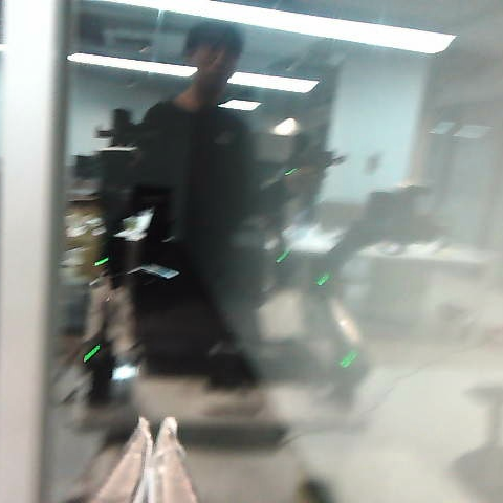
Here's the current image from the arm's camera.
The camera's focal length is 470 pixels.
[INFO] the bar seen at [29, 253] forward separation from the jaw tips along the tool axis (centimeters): 26.8
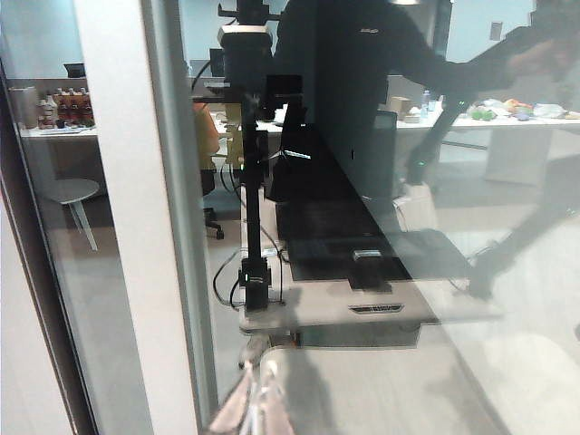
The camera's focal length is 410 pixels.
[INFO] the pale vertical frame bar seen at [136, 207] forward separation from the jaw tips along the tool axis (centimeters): 17.7
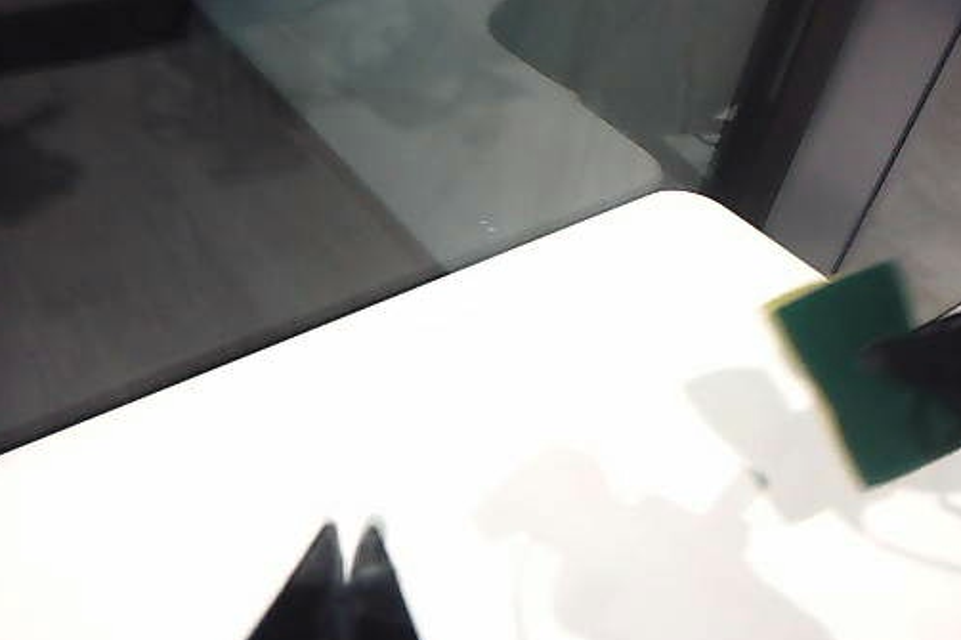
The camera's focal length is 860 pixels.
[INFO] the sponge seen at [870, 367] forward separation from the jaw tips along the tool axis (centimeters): 29.6
